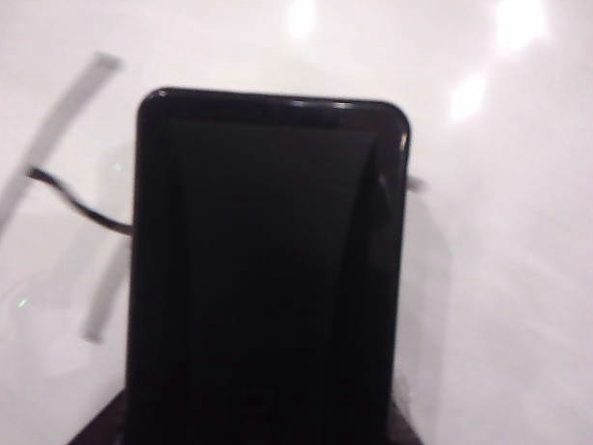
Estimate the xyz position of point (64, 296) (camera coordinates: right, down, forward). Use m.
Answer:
(-0.070, 0.022, 0.134)

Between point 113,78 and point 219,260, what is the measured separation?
0.081 m

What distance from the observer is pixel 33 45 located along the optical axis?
13.5cm

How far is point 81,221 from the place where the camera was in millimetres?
133

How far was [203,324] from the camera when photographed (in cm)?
8.4

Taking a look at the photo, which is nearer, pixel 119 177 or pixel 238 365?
pixel 238 365

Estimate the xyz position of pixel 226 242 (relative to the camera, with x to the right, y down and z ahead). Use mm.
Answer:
(-13, 4, 83)

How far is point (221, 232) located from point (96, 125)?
0.075 meters

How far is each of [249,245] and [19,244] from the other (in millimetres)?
92

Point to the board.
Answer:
(504, 282)

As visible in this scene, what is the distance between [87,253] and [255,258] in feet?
0.241

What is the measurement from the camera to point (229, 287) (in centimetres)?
8.3

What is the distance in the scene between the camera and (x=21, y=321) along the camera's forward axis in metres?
0.136

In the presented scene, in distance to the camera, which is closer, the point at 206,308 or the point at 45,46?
the point at 206,308

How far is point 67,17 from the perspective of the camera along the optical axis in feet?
0.438

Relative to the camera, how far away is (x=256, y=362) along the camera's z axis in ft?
0.278

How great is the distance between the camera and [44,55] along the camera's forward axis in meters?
0.135

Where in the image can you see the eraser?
[270, 272]
